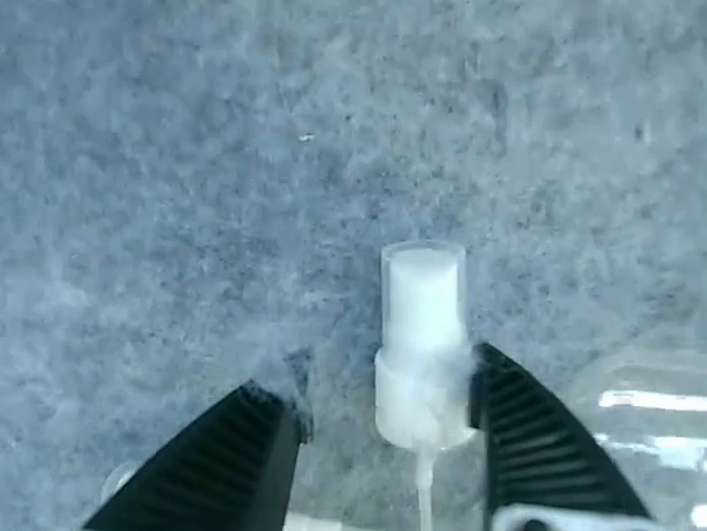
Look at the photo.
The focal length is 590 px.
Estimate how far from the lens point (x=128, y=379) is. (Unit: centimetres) 14.6 cm
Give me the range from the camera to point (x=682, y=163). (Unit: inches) 4.8 in
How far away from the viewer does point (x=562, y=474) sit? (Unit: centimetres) 8.9 cm
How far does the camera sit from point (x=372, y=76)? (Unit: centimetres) 11.9 cm
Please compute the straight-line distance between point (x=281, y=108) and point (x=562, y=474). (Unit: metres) 0.086 m
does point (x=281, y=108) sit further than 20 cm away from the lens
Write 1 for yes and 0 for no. 0
